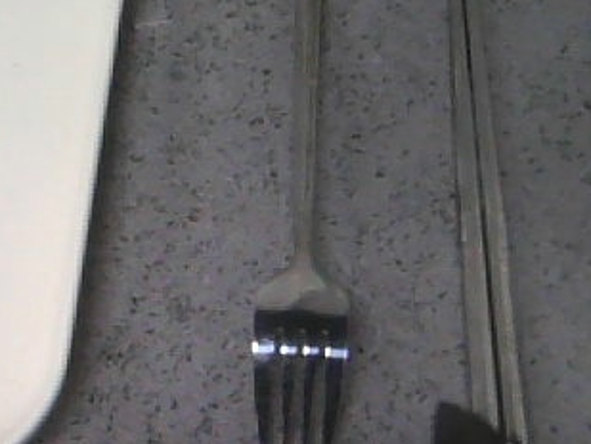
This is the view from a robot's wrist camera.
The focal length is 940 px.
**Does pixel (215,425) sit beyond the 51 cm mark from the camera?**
No

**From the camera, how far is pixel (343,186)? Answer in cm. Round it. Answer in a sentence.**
It's about 27 cm away.

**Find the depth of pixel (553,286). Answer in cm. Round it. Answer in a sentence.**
It's about 26 cm away.

